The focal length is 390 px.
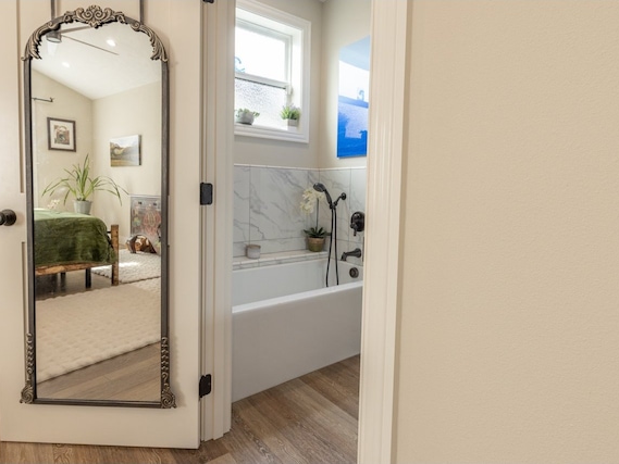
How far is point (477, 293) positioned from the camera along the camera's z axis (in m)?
0.68

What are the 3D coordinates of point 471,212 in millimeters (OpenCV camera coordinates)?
(279, -34, 682)

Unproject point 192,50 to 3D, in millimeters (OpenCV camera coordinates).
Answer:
(-431, -665, 1407)

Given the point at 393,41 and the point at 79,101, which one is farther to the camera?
the point at 79,101

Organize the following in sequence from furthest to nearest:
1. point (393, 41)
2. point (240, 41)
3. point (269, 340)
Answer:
point (240, 41), point (269, 340), point (393, 41)

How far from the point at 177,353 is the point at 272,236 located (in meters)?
1.79

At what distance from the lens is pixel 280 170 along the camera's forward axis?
10.5 ft

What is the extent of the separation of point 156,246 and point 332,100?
2.31m

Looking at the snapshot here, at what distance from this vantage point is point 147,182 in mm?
1468

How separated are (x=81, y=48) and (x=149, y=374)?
4.18 feet

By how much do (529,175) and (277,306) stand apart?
156 centimetres

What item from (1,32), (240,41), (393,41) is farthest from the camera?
(240,41)

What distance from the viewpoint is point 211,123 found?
58.9 inches

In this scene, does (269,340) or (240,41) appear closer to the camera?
(269,340)

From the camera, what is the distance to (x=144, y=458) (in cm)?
148

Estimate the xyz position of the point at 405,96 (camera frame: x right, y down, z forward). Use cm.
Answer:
(19, -27, 77)

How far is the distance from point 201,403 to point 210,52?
4.59 feet

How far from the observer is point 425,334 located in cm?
76

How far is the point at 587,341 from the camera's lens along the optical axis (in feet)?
1.85

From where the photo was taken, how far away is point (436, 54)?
721 millimetres

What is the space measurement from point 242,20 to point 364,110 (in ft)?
3.92

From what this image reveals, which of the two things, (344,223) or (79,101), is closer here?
(79,101)

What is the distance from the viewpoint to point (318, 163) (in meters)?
3.49
